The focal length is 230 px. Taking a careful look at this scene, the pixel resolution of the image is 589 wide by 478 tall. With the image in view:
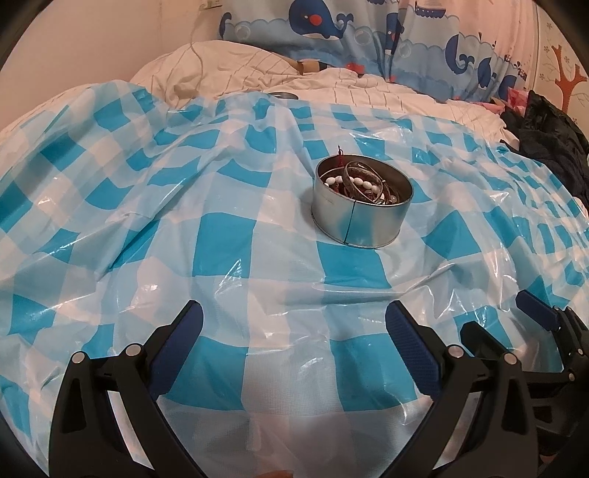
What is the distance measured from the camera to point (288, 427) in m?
0.09

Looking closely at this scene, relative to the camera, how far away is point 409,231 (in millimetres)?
213

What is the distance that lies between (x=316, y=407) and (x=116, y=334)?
133 mm

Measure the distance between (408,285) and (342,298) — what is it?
0.184 feet

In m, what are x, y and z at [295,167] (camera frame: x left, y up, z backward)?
(-0.004, 0.092, -0.276)

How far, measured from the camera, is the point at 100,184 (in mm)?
208

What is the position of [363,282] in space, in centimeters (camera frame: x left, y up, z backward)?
(-5.5, -3.3, -16.7)

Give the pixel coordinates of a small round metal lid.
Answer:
(282, 95)

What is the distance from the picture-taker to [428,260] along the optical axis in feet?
0.57

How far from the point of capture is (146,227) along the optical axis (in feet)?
0.63

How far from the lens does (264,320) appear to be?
15.1 cm

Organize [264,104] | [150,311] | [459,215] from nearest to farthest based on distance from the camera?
[150,311] < [459,215] < [264,104]

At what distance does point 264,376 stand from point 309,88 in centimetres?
77.1

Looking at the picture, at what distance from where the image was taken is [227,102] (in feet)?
1.37

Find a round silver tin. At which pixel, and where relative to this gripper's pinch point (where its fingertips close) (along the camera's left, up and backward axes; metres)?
[359, 217], offset (-0.055, 0.053, -0.050)

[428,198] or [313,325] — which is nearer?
[313,325]

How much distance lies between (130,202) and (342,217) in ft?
0.67

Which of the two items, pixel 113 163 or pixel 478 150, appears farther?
pixel 478 150

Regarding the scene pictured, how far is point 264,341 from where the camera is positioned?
0.14 m
